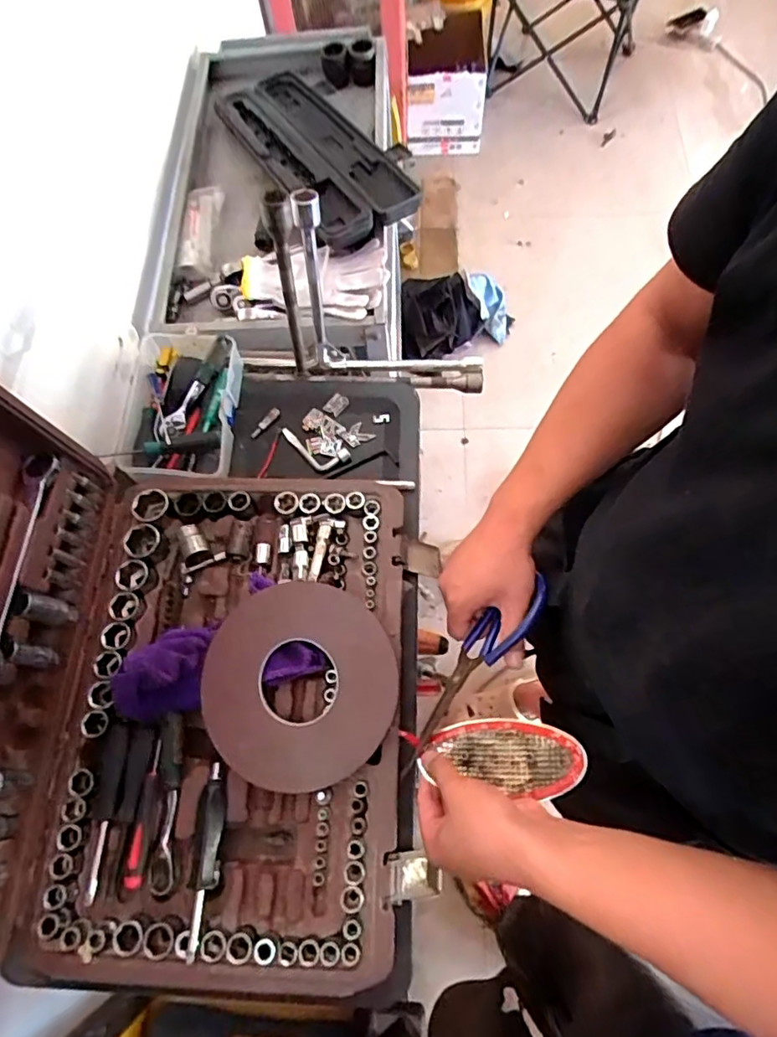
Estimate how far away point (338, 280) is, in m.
0.806
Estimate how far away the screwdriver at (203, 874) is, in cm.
48.8
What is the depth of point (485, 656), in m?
0.505
